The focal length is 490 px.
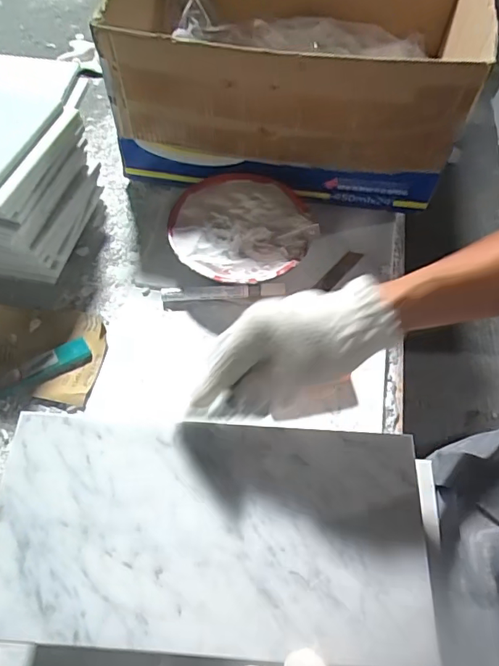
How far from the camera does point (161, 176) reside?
66.7cm

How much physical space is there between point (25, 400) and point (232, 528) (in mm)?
296

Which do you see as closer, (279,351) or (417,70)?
(279,351)

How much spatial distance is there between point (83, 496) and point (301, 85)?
0.44 metres

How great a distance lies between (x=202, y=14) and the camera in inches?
27.74

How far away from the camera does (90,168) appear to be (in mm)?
597

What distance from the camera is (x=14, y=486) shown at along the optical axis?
0.35 metres

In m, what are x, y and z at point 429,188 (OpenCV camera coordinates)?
(0.223, -0.179, 0.614)

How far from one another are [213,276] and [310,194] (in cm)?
19.5

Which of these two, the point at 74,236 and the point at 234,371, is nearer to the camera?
the point at 234,371

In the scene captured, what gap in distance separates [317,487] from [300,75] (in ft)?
1.30

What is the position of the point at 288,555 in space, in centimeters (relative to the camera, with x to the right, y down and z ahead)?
(2.6, 15.1, 33.1)

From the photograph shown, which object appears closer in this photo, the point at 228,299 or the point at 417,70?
the point at 417,70

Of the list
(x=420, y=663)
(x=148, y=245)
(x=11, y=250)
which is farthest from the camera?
(x=148, y=245)

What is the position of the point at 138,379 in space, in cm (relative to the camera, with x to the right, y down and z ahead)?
(-12.1, 5.1, 52.9)

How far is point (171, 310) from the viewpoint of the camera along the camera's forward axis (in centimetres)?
56.5

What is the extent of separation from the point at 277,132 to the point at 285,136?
0.01 metres

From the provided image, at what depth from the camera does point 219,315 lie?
569 millimetres

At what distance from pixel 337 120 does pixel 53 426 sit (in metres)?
0.42

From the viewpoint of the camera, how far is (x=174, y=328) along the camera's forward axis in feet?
1.83

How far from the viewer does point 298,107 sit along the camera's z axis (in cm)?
52.6

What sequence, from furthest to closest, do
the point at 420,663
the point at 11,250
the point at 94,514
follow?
1. the point at 11,250
2. the point at 94,514
3. the point at 420,663

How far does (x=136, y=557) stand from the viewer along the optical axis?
328mm
